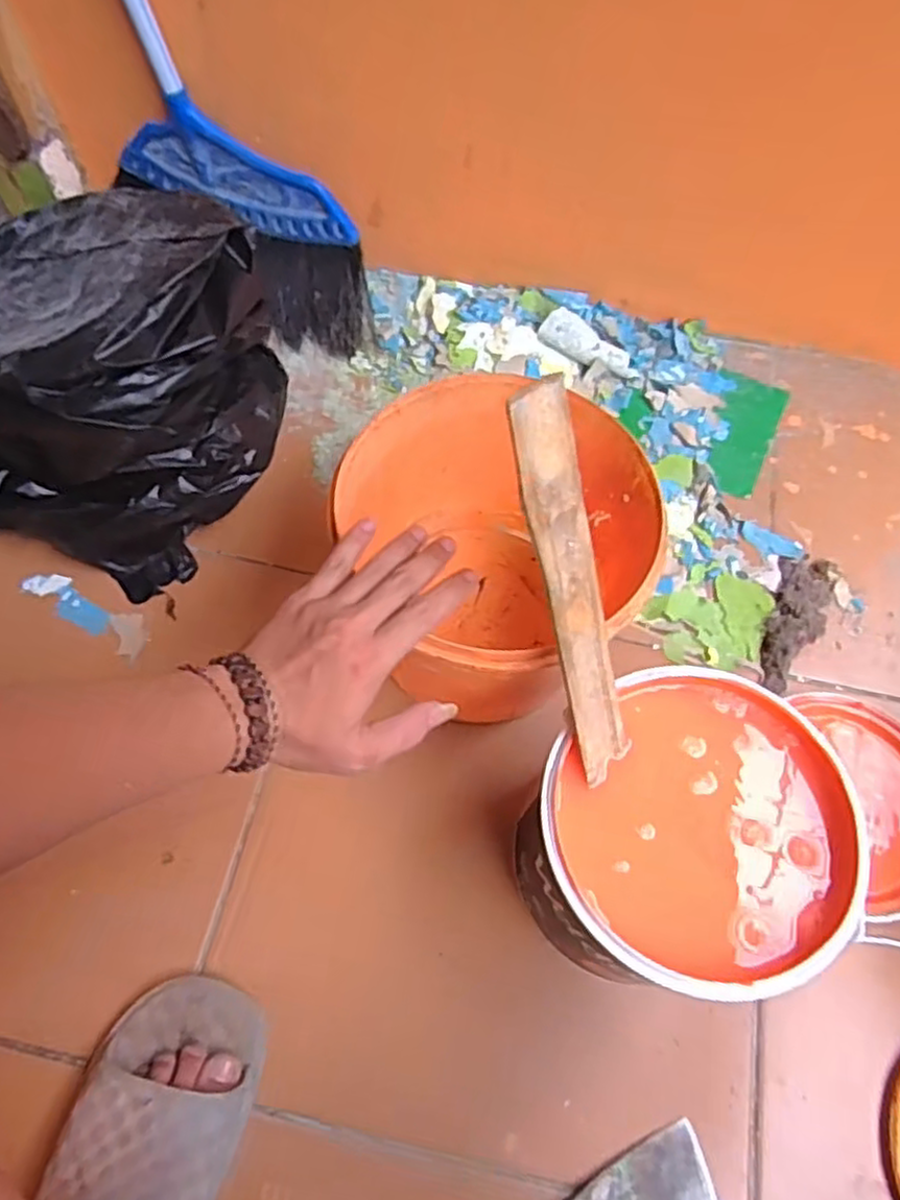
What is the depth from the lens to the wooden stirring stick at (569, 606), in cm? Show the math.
Opposite edges: (535, 382), (601, 784)
Real span parallel to the image plane ~ 21.4 cm
Span in pixels = sqrt((601 - 535)**2 + (784 - 382)**2) = 407 px
Focal length ~ 740 px
Distance from the camera = focal length * real span / span in pixels = 740 * 21.4 / 407 = 38.9 cm
